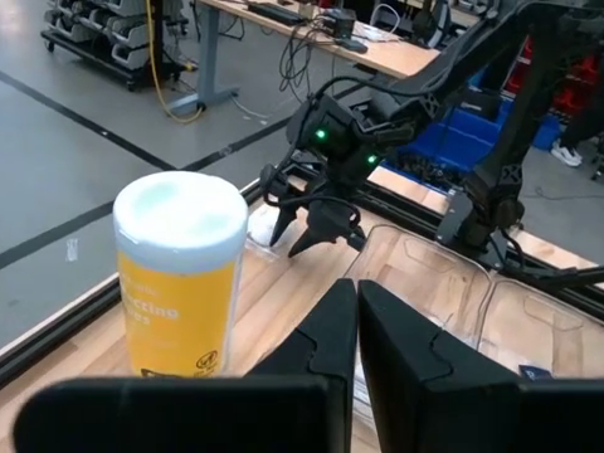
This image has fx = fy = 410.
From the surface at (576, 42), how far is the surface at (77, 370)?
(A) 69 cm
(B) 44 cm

(A)

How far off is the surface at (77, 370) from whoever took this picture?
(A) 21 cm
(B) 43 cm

(B)

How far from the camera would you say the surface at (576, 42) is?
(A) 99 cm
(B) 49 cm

(B)

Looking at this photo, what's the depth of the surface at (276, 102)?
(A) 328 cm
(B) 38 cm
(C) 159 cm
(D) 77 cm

(A)

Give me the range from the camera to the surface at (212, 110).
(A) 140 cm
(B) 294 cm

(B)

